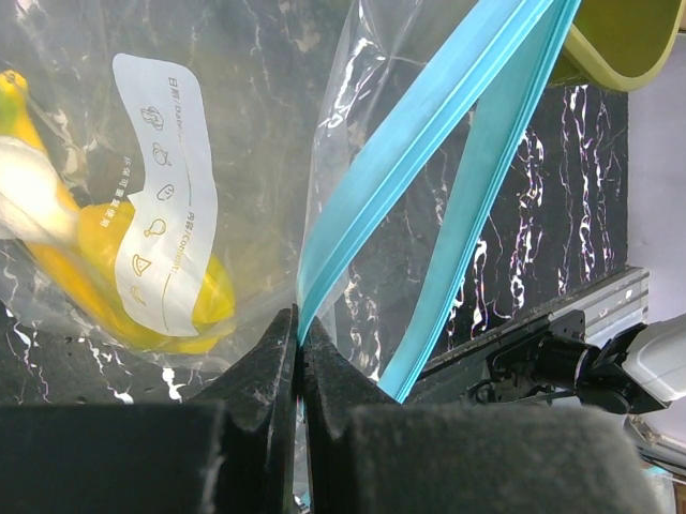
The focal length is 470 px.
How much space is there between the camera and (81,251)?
0.777ft

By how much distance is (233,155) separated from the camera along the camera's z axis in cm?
33.4

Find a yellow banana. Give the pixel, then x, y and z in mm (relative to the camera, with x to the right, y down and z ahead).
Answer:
(90, 289), at (-143, 18, 251)

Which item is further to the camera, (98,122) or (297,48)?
(297,48)

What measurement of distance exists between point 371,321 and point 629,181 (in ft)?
1.745

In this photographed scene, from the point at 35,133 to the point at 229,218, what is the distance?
13.4cm

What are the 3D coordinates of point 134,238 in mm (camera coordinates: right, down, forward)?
(-114, -10, 245)

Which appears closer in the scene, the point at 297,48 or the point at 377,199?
the point at 377,199

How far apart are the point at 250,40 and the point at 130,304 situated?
0.208 meters

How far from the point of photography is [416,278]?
46.1cm

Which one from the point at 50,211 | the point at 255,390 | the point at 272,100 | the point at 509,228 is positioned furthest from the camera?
the point at 509,228

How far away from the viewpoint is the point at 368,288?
1.398 feet

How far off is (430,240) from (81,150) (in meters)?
0.317

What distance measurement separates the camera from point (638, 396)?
0.477 m

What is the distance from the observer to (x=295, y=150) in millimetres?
365

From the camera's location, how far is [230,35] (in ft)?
1.062

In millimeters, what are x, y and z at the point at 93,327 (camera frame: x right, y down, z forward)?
(-162, 46, 288)

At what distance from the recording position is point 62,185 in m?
0.244
